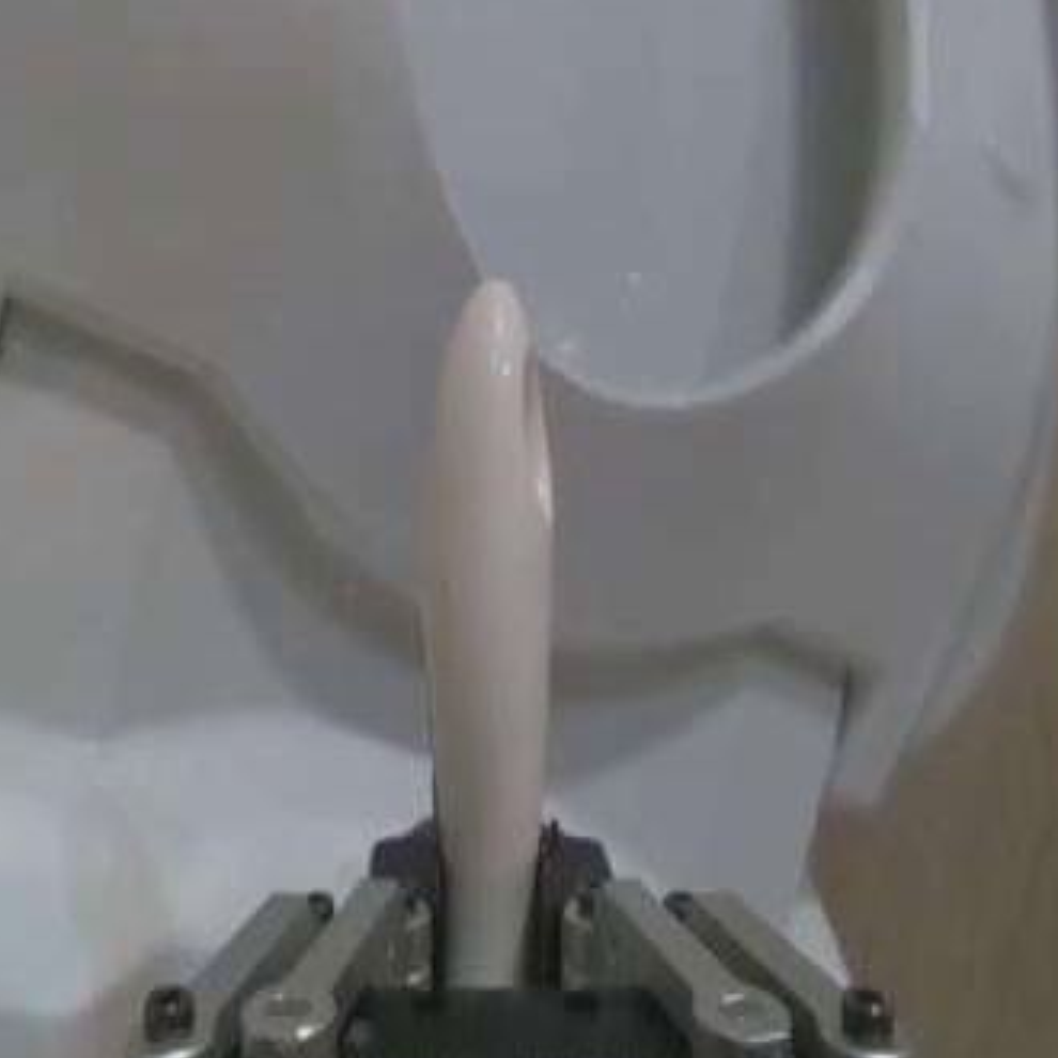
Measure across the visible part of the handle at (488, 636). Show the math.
Physical span ≈ 2.0 cm
Endpoints: (424, 636), (549, 636)
Apparent span = 549 - 424 = 125 px
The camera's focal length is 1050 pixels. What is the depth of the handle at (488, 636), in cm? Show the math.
Distance = focal length · physical span / apparent span = 1050 · 2.0 / 125 = 16.8 cm
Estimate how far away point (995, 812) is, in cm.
70.6
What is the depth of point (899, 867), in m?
0.760
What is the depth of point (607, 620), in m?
0.318
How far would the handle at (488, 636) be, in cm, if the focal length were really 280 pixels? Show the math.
Distance = focal length · physical span / apparent span = 280 · 2.0 / 125 = 4.5 cm
